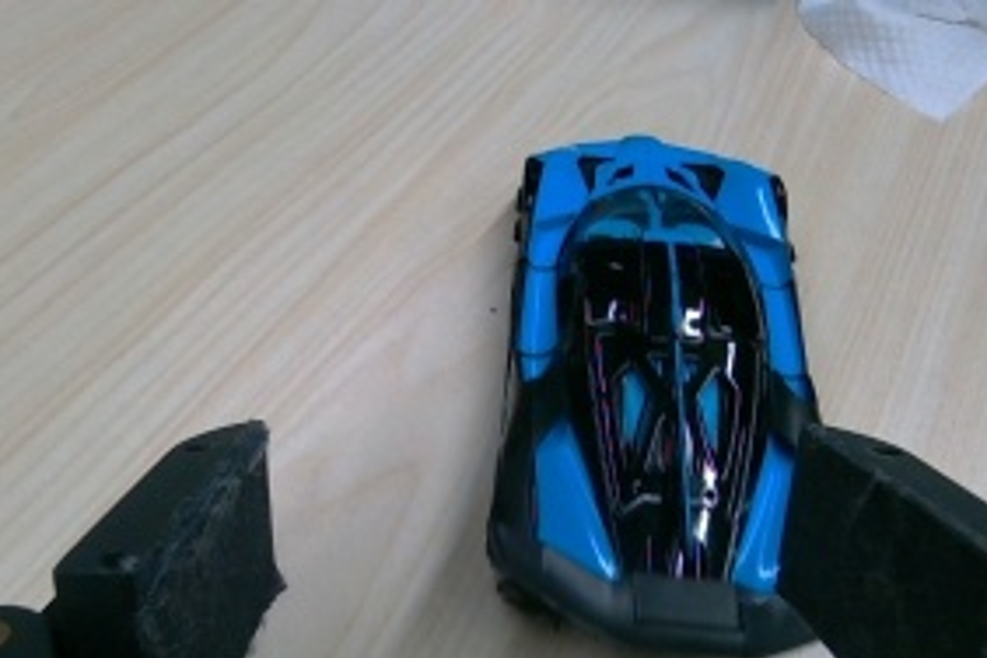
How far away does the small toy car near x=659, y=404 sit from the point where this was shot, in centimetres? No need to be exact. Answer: 15 centimetres
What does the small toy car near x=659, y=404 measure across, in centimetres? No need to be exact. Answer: 6 centimetres
